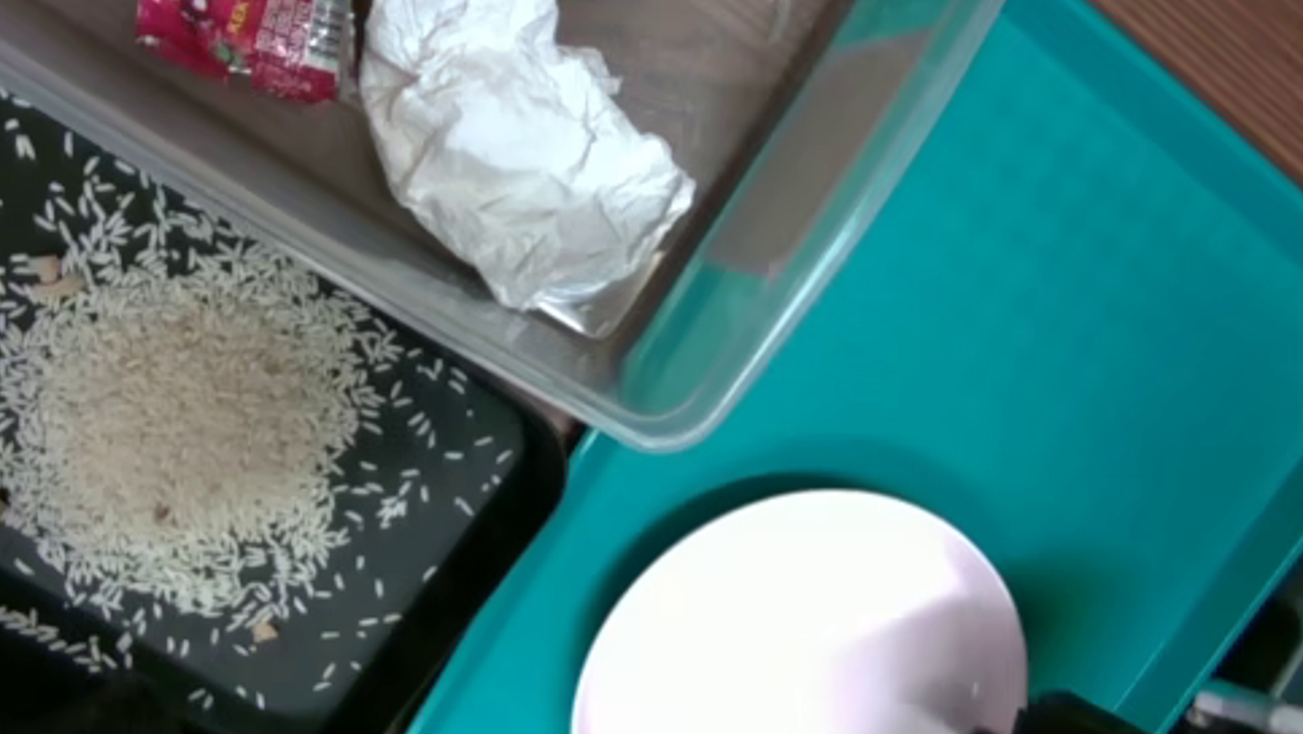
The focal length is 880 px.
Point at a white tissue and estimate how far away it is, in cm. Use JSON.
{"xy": [551, 192], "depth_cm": 25.8}
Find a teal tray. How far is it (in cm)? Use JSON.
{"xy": [1096, 360], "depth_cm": 35.8}
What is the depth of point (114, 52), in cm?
26.6
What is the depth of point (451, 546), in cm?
32.7
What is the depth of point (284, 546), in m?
0.31
